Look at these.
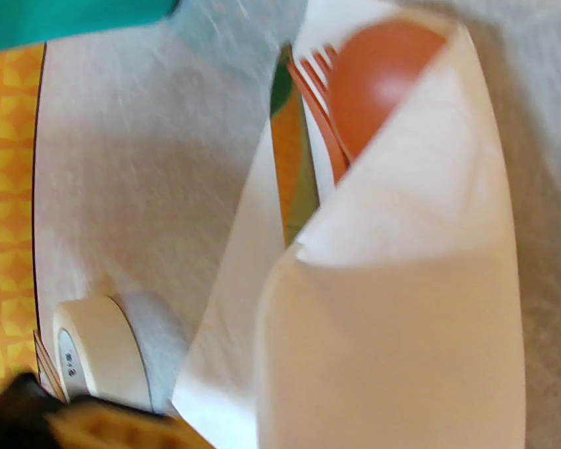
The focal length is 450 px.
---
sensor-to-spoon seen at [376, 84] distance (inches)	4.2
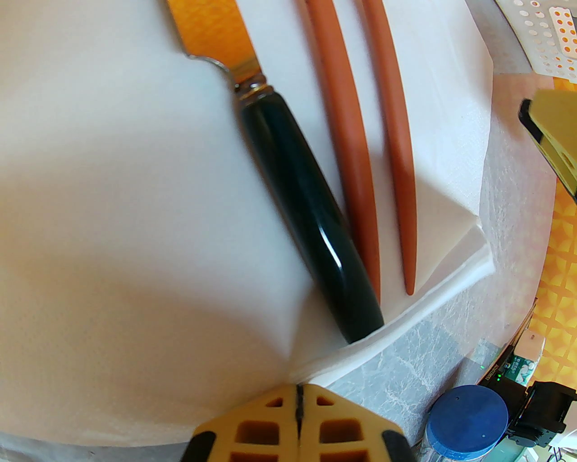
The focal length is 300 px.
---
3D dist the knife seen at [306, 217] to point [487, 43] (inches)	6.9
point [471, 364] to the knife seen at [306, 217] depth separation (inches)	6.1
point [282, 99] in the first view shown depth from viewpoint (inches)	6.0
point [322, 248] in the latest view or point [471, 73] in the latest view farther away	point [471, 73] in the latest view
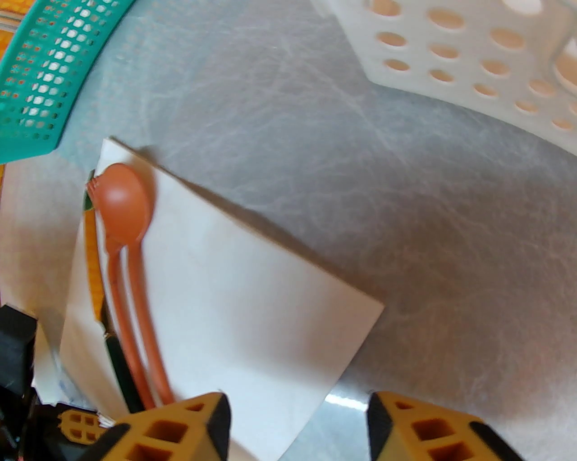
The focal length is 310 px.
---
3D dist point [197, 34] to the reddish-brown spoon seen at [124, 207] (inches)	4.4
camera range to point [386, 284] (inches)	4.1
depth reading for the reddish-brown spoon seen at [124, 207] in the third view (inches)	5.5
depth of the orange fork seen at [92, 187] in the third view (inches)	5.7
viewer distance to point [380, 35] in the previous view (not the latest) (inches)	2.6
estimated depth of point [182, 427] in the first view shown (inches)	4.9
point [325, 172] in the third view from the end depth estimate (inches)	5.4
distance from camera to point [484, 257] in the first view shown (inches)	3.5
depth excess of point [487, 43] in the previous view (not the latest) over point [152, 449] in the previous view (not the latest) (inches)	2.1
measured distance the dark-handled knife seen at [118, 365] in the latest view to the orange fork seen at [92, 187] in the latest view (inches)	4.4
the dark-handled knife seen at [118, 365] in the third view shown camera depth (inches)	6.2
